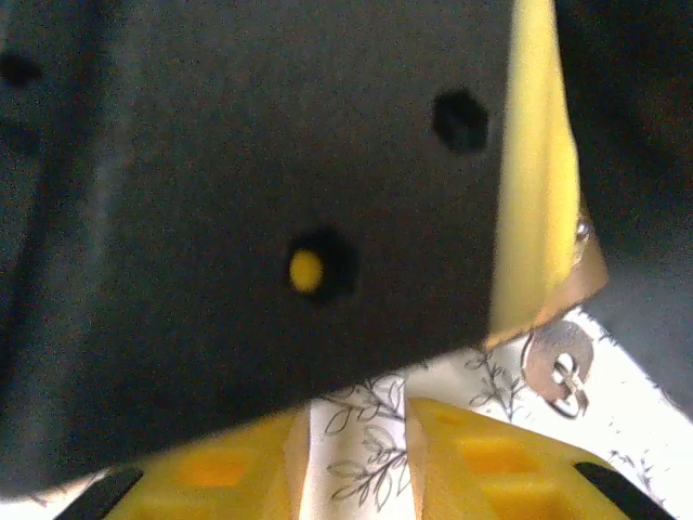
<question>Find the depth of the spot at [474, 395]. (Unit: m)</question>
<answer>approx. 0.100 meters</answer>
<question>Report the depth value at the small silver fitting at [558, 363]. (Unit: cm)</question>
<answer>approx. 10.4 centimeters</answer>
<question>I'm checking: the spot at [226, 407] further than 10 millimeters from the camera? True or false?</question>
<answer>true</answer>
